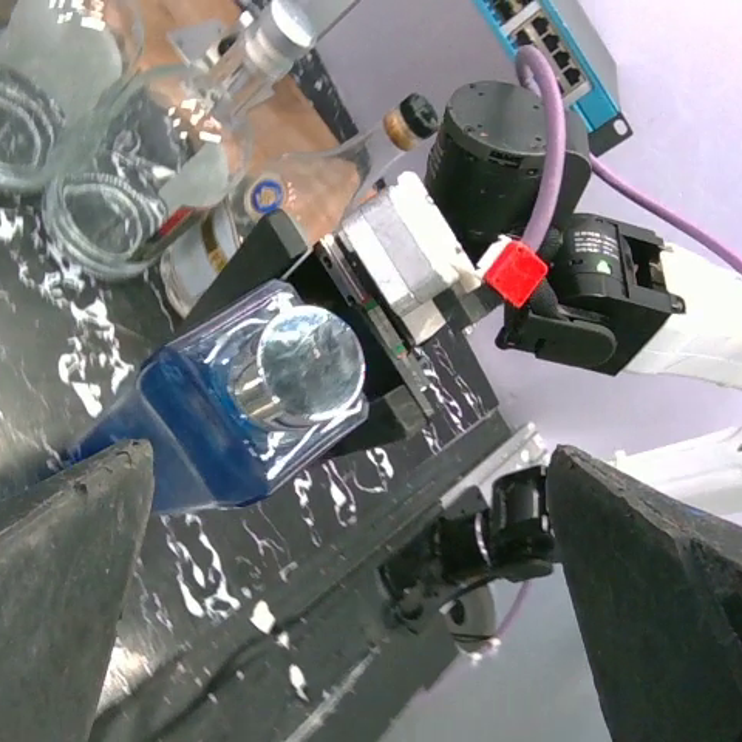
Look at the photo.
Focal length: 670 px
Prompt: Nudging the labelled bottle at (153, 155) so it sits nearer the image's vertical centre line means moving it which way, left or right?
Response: right

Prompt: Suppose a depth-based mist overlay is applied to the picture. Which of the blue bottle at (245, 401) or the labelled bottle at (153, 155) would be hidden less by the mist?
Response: the blue bottle

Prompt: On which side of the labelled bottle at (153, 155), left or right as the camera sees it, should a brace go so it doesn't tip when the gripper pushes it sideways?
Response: left

